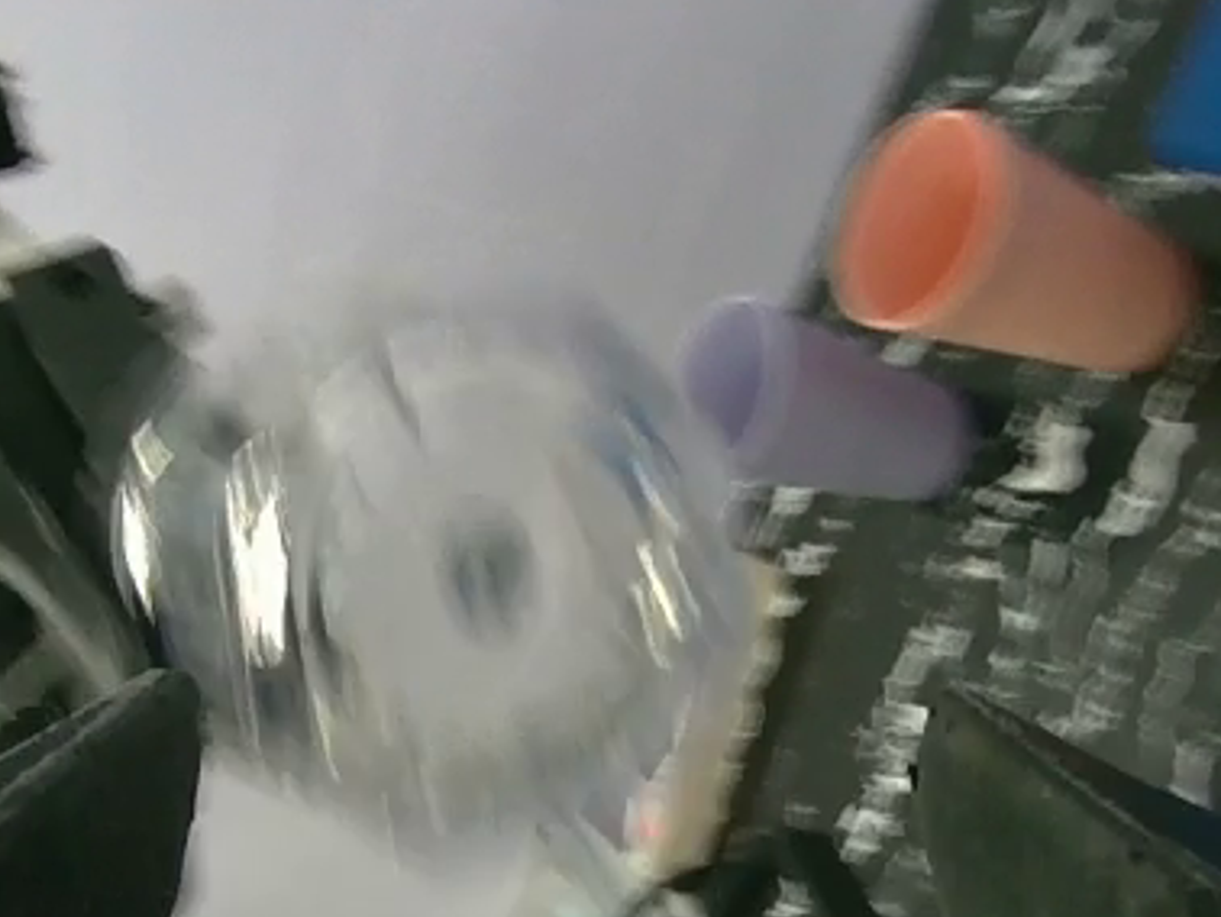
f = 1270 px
Operator: The lilac cup at pixel (825, 398) would linger in the frame longest under a pan in which direction, left or right?
A. right
B. left
Robot: A. right
Operator: After mirroring the image horizontally, which of the two has the larger x coordinate, the salmon-pink cup at pixel (1019, 237) or the lilac cup at pixel (825, 398)?
A. the salmon-pink cup
B. the lilac cup
Robot: B. the lilac cup
Operator: Which side should I shove the salmon-pink cup at pixel (1019, 237) from, right or left, so it slides out of the frame across the closer side edge?
A. left
B. right
Robot: A. left
